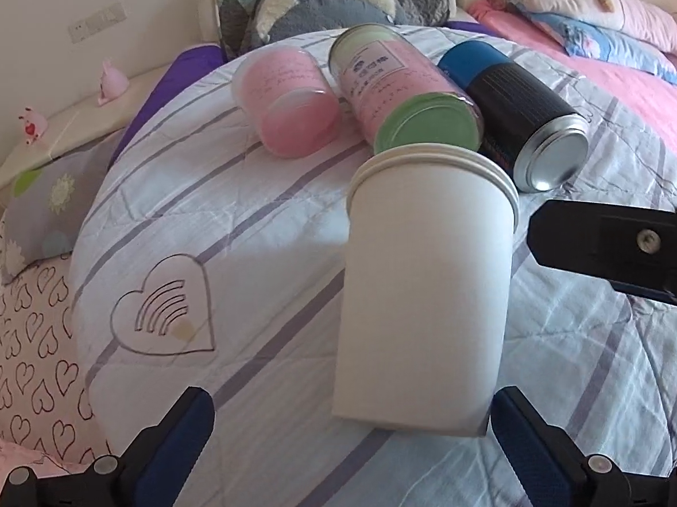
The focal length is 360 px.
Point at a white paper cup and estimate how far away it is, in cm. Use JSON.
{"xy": [432, 211], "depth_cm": 11.0}
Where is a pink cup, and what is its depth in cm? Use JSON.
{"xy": [282, 90], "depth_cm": 18.8}
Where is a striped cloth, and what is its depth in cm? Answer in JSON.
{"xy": [206, 273], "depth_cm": 17.8}
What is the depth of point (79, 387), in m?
0.593
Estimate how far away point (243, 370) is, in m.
0.150
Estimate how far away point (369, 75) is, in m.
0.185
